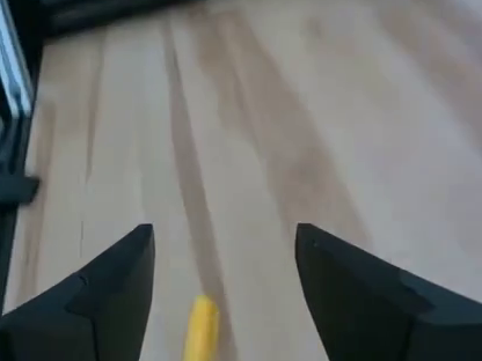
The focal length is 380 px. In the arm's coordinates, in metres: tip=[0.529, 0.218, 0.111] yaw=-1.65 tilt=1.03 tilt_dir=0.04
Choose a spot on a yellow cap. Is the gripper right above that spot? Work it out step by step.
Yellow cap: pixel (202, 339)
Going straight down, the gripper lands at: (250, 337)
Gap right in the image ≈ -0.025 m
Gap up in the image ≈ -0.002 m
Image right, in the arm's axes = (cos(yaw), sin(yaw)) = (cos(-1.65), sin(-1.65)) = (-0.079, -0.997)
Image up, in the arm's axes = (-sin(yaw), cos(yaw)) = (0.997, -0.079)
Move = gap right × image right + gap up × image up = -0.025 × (-0.079, -0.997) + (-0.002) × (0.997, -0.079) = (0.000, 0.025) m
Target = tip + move = (0.529, 0.218) + (0.000, 0.025) = (0.529, 0.243) m
Distance to move = √(0.000² + 0.025²) = 0.025 m
Lined up (within 0.02 m)? 0.025 ≥ 0.02, so no
